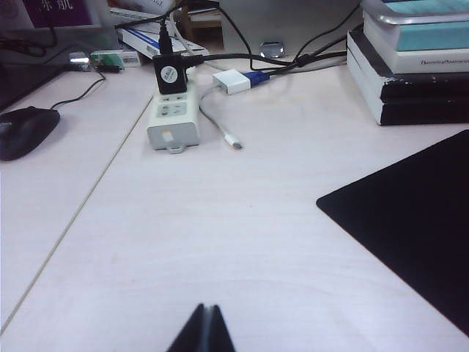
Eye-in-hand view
[request] fingertips—the black mouse distance? In millimetres, please.
[reply] My estimate: 424 millimetres.
